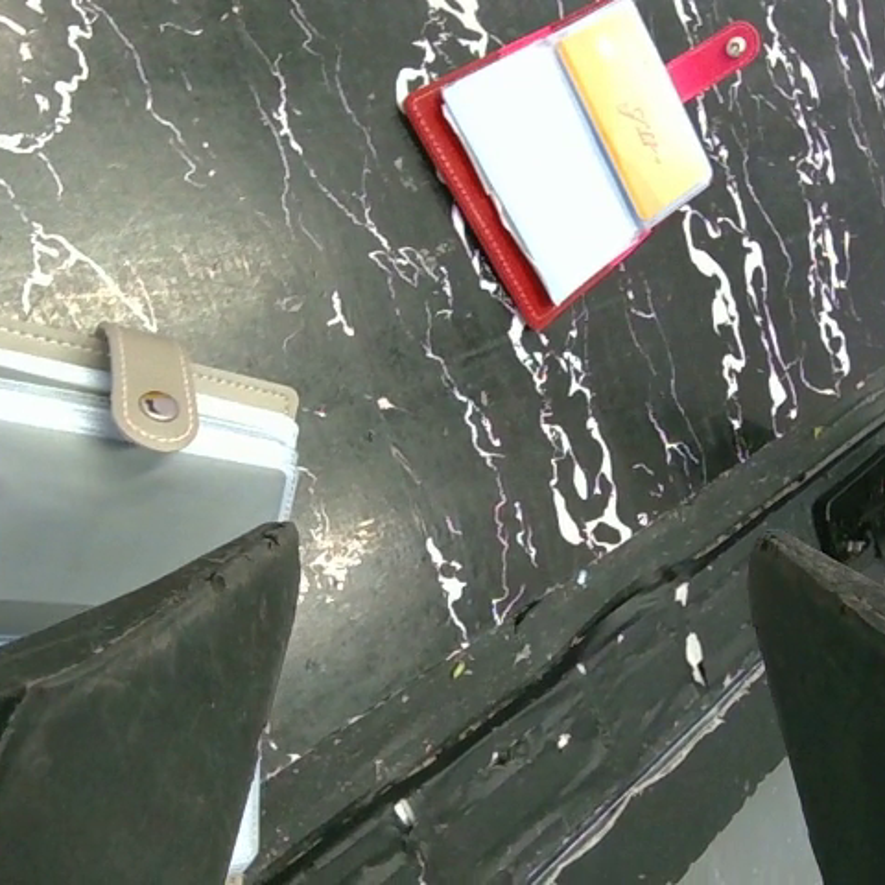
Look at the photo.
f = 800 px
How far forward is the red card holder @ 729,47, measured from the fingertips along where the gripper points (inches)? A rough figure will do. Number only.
13
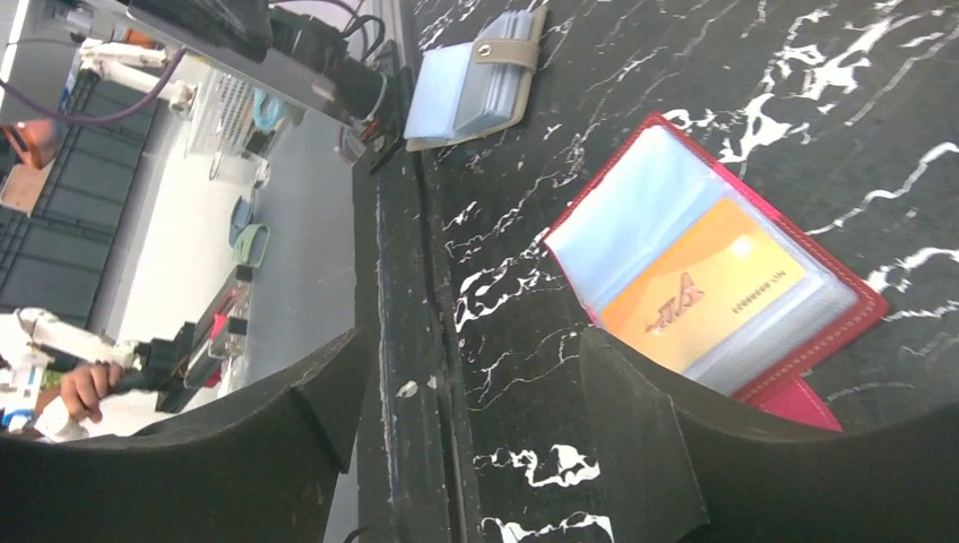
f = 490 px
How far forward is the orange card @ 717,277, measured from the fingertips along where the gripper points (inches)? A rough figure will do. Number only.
2
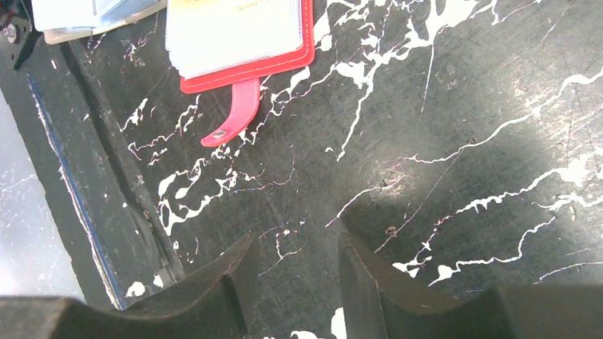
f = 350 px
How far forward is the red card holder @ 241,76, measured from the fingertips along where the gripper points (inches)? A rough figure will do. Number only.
4
